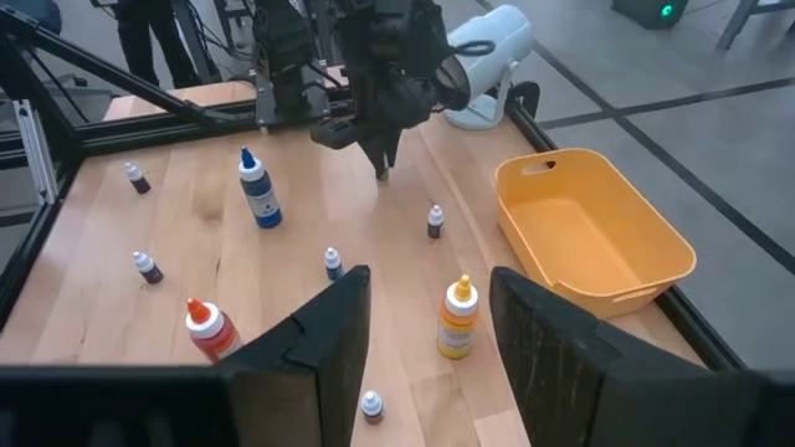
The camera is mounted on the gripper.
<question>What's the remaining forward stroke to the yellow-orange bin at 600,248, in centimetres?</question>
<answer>About 35.0 centimetres.</answer>
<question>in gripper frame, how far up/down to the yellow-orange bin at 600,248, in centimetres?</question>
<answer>Down 14.9 centimetres.</answer>
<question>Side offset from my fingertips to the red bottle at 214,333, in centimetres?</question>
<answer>Left 16.7 centimetres.</answer>
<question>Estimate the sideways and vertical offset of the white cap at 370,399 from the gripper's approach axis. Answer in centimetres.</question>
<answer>Left 3.4 centimetres, down 21.4 centimetres.</answer>
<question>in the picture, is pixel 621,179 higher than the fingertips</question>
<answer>Yes.</answer>
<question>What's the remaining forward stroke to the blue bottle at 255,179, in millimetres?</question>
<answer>About 372 millimetres.</answer>
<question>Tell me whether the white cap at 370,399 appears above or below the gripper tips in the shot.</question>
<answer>Below.</answer>
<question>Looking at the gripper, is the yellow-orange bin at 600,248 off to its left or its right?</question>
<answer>Right.</answer>
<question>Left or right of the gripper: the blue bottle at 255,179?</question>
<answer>Left.</answer>
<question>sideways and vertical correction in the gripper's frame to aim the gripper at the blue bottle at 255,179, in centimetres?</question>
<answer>Left 18.1 centimetres, down 6.8 centimetres.</answer>
